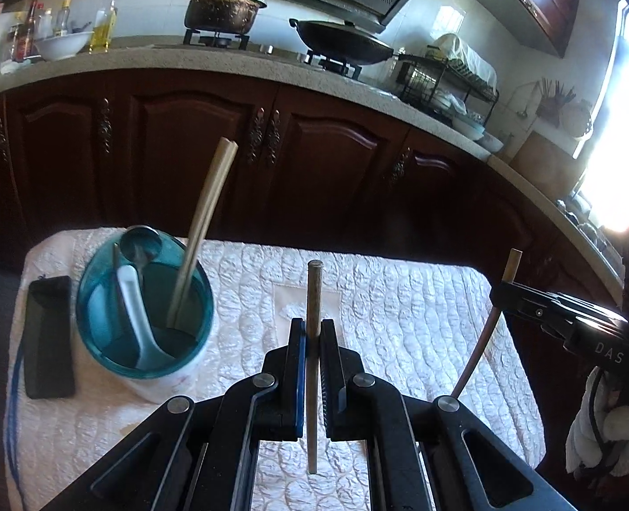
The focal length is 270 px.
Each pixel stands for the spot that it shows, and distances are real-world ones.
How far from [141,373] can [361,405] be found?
16.0 centimetres

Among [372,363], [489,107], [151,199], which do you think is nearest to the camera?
[372,363]

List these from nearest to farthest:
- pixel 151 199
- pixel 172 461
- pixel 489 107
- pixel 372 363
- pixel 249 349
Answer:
pixel 172 461 → pixel 249 349 → pixel 372 363 → pixel 151 199 → pixel 489 107

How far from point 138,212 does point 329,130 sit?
582 millimetres

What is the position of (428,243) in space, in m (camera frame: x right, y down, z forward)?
(0.483, -0.051, 1.093)

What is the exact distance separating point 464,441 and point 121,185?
2.674 ft

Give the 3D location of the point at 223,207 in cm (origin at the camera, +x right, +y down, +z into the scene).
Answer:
(-25.8, -13.7, 74.5)

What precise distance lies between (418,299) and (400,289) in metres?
0.043

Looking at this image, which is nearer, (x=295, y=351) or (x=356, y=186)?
(x=295, y=351)

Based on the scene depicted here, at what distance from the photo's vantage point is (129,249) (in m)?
0.197

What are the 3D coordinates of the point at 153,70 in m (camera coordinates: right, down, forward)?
(-0.353, -0.415, 0.427)

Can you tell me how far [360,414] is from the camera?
0.069 meters

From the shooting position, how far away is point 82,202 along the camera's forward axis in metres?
0.570

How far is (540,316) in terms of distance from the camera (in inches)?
5.07

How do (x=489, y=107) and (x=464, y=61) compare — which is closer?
(x=464, y=61)

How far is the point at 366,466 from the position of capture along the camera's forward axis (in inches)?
9.35

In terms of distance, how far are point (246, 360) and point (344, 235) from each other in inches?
27.41

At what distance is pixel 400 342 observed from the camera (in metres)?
0.393

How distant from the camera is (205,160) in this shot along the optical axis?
63.2 cm

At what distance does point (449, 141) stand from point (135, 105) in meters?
0.895

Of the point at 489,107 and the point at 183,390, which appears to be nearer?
the point at 183,390

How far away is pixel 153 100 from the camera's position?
48.2 cm

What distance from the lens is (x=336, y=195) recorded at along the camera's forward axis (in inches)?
32.25
